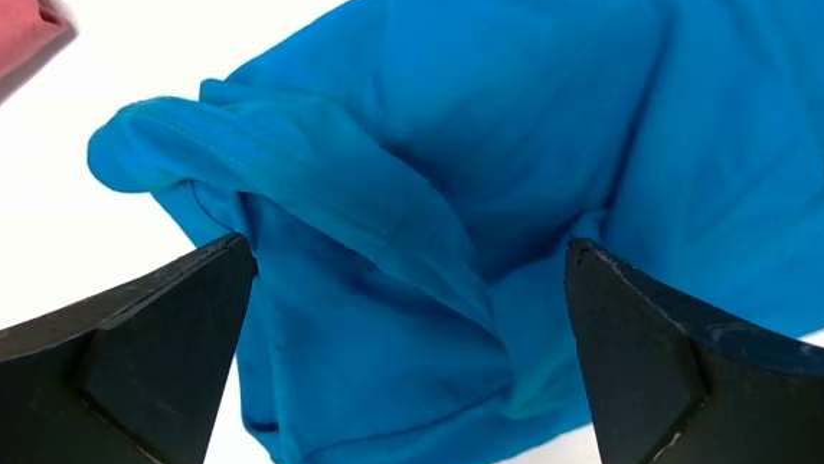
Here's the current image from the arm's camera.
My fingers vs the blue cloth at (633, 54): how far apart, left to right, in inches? Looks like 3.1 inches to the right.
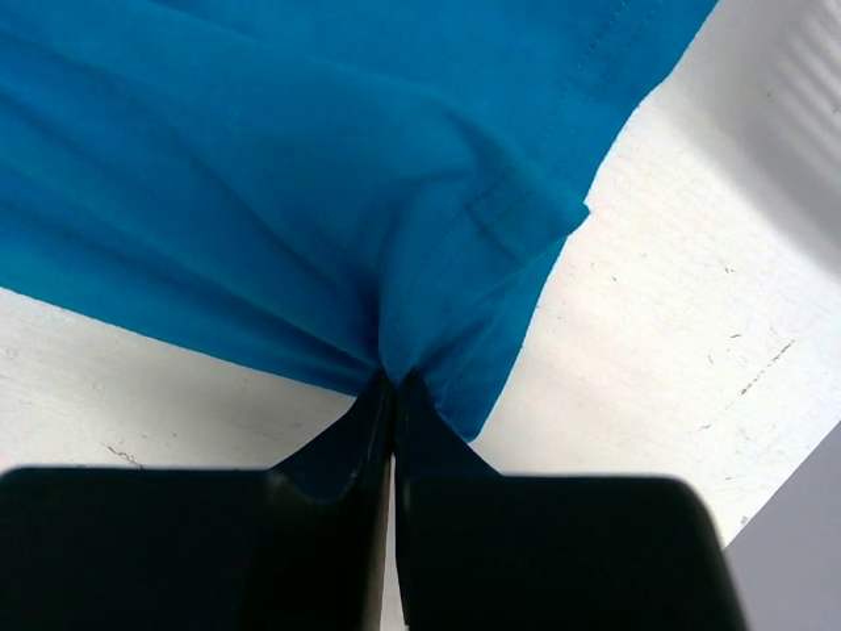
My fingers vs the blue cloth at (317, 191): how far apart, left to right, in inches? Looks like 0.7 inches to the left.
